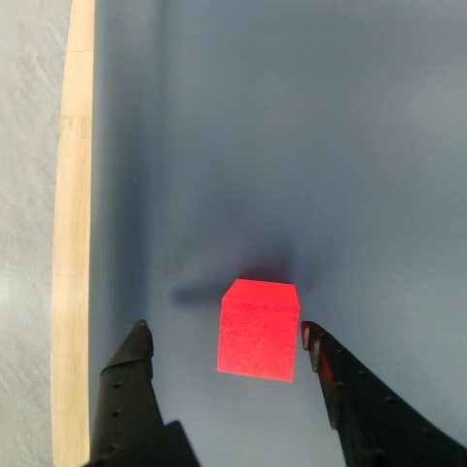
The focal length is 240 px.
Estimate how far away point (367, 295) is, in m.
0.15
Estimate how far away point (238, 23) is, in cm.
14.0
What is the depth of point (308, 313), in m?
0.15
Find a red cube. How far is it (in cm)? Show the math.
Position in the image: (258, 328)
Opposite edges: (220, 326), (296, 333)
Apparent size = √((296 − 220)² + (333 − 326)²) = 76 px
Physical size ≈ 3.6 cm
Distance from the camera = focal length × physical size / apparent size = 240 × 3.6 / 76 = 11.4 cm
